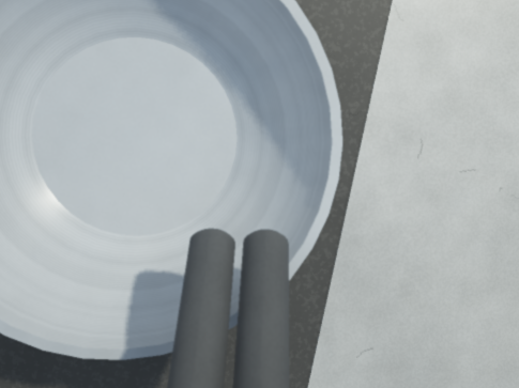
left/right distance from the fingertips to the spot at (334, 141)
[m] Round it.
right: 0.03 meters

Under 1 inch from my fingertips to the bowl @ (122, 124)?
no

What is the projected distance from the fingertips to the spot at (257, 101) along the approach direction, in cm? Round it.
approximately 5 centimeters

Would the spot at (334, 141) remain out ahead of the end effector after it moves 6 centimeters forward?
no

